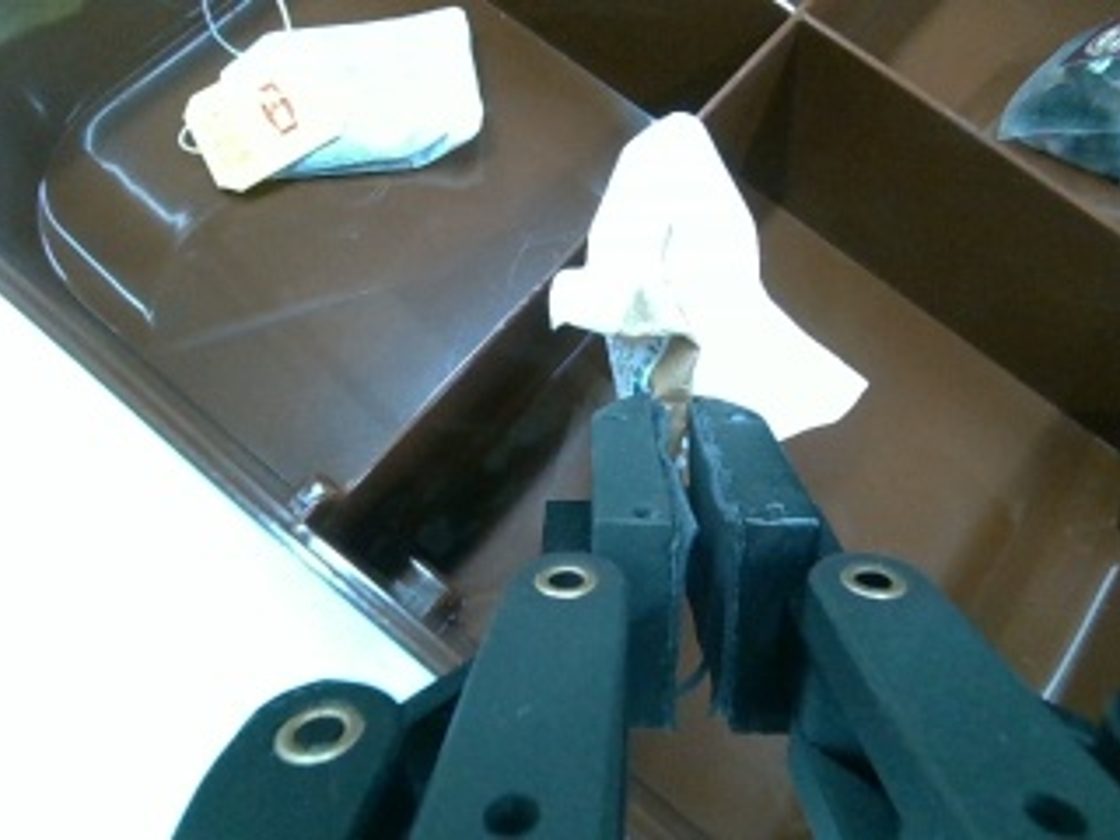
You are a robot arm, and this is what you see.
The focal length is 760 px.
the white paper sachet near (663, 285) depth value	10.3 centimeters.
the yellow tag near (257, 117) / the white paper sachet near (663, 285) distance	12.1 centimeters.
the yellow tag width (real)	3.1 centimeters.
